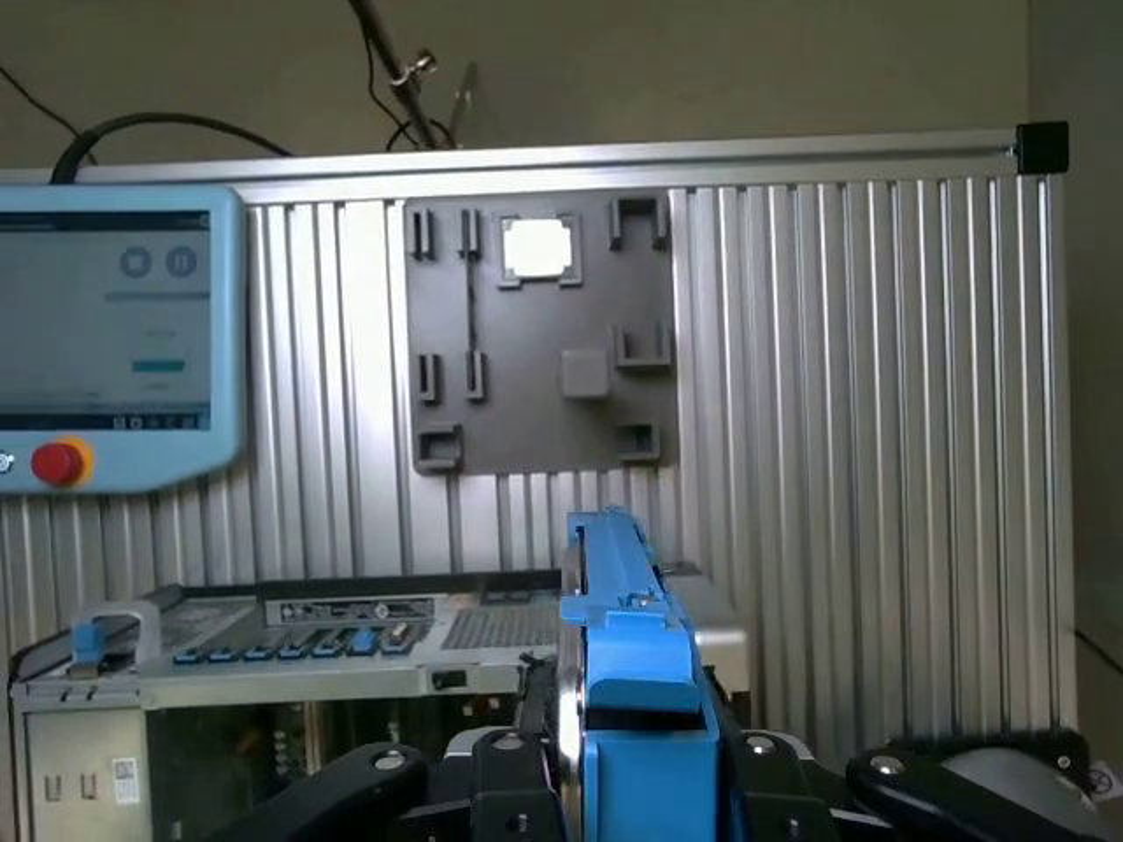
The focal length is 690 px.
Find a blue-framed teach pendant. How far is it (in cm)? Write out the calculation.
Position in the image: (106, 334)
Edge pixels: (122, 186), (122, 492)
Span in pixels = 492 − 186 = 306 px
True span ≈ 22.6 cm
Distance from the camera = focal length × true span ÷ span in pixels = 690 × 22.6 ÷ 306 = 51.0 cm
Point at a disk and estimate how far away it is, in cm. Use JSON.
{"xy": [634, 685], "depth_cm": 10.0}
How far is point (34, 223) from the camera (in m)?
0.509
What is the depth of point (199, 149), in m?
1.380
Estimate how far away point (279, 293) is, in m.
0.544
